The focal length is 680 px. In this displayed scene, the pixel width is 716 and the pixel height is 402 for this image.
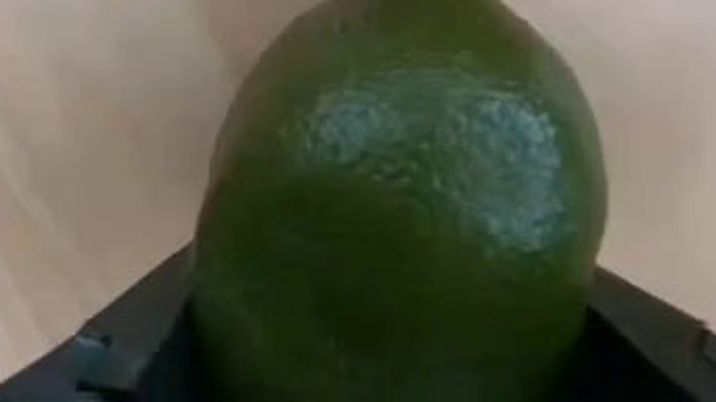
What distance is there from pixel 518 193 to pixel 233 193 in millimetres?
31

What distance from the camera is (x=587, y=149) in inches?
3.02

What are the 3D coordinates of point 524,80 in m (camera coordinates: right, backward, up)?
(0.017, -0.072, 0.013)

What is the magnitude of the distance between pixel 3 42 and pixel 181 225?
53mm

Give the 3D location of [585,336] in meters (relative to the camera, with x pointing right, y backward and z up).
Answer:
(0.027, -0.084, -0.016)

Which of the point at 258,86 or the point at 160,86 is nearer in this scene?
the point at 258,86

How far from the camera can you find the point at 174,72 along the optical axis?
133 mm

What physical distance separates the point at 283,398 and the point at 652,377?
3.9cm

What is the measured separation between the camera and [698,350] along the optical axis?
73 millimetres

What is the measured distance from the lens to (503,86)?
0.071 m

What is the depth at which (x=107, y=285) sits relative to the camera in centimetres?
15.0

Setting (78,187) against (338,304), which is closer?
(338,304)

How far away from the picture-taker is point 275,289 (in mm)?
74

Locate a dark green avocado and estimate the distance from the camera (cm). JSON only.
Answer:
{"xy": [398, 235], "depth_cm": 7.1}

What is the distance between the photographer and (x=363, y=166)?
0.070 m

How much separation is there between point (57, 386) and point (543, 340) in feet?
0.166

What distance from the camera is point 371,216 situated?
2.78 inches

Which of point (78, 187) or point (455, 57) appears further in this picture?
point (78, 187)
